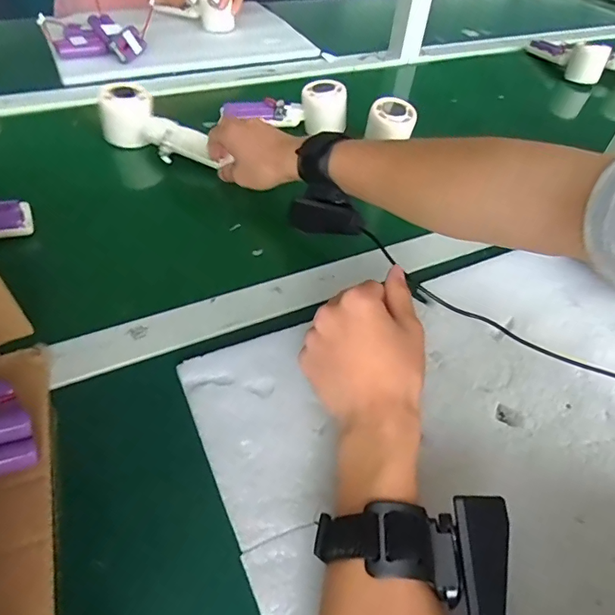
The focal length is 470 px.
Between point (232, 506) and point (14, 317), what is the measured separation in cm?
19.7

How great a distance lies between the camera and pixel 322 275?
0.439 metres

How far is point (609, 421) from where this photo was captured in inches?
13.63

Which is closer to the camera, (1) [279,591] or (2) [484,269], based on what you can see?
(1) [279,591]

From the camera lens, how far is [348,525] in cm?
24.2

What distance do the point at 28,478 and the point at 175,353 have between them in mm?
125

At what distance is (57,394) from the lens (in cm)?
33.3

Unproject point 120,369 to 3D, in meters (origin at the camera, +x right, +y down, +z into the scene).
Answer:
(-0.142, 0.047, 0.353)

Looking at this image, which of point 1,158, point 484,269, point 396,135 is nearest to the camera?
point 484,269

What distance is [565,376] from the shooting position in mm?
368

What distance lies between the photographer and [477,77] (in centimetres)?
82.1

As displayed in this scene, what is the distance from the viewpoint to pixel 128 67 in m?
0.682

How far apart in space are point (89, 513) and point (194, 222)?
414 mm

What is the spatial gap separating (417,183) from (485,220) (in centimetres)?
5.9

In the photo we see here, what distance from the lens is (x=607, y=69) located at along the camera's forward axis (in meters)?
0.838

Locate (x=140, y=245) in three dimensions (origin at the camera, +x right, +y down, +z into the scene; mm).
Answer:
(-232, -87, 647)

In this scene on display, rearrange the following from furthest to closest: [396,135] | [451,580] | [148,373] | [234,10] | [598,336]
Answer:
1. [234,10]
2. [396,135]
3. [598,336]
4. [148,373]
5. [451,580]

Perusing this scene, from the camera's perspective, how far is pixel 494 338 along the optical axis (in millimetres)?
392

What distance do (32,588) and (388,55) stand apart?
2.761 ft

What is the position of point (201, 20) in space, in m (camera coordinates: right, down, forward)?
(-0.180, -0.484, 0.785)

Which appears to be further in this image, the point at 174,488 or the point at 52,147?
the point at 52,147

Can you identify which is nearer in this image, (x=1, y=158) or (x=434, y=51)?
(x=1, y=158)

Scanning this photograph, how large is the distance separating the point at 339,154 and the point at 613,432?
304 mm
